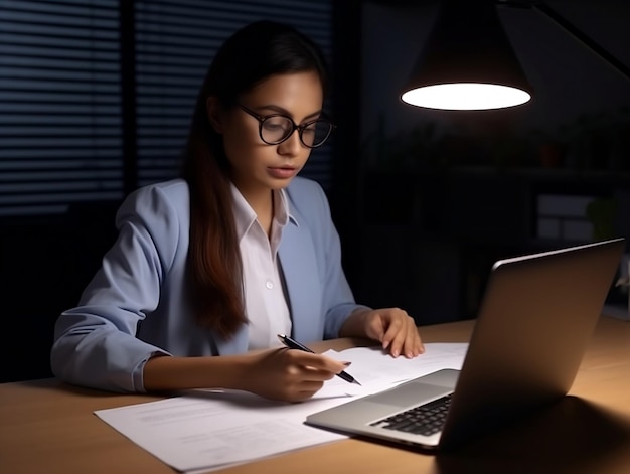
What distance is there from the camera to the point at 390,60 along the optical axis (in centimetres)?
366

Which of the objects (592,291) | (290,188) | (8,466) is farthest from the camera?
(290,188)

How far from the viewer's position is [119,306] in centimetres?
132

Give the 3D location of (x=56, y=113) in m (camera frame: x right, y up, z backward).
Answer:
(-0.96, 0.46, -3.10)

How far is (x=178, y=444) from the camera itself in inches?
36.3

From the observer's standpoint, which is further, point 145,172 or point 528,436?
point 145,172

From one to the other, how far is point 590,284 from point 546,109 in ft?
6.69

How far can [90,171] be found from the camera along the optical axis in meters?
3.21

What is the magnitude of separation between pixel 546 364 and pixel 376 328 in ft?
1.52

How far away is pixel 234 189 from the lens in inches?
61.1

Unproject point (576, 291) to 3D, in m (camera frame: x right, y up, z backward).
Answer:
(0.32, -0.07, -1.01)

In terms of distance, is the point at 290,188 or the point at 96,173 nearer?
the point at 290,188

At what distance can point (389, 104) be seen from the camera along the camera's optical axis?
12.0ft

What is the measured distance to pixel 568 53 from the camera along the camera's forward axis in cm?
287

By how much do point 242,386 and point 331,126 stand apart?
60 cm

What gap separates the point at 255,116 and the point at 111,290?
38 cm

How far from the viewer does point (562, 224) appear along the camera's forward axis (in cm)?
288

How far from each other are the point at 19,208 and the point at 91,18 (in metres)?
0.77

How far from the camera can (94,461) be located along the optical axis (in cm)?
89

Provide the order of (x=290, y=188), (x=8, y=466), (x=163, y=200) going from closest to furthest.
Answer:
(x=8, y=466) < (x=163, y=200) < (x=290, y=188)

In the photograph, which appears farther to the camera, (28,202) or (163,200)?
(28,202)

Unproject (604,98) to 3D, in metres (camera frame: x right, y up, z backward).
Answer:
(0.96, 0.46, -2.74)

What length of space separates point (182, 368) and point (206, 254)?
0.36 metres
